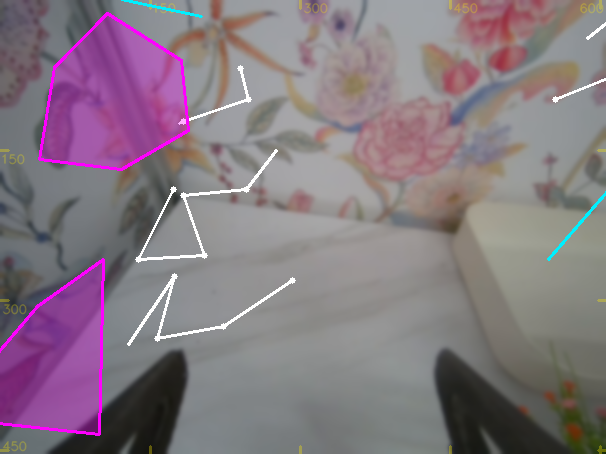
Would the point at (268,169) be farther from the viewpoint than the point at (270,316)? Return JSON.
{"answer": true}

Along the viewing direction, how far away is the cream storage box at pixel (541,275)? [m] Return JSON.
{"answer_m": 0.406}

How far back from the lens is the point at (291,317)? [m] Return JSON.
{"answer_m": 0.361}

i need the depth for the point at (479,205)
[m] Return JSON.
{"answer_m": 0.413}

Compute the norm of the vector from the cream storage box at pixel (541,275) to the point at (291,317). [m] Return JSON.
{"answer_m": 0.413}

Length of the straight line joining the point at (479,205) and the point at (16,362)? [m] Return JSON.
{"answer_m": 0.679}

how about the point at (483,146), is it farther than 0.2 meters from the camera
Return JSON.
{"answer": true}

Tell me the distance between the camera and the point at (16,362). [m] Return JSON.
{"answer_m": 0.329}

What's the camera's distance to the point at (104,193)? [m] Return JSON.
{"answer_m": 0.414}

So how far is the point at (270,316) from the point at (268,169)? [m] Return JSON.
{"answer_m": 0.248}

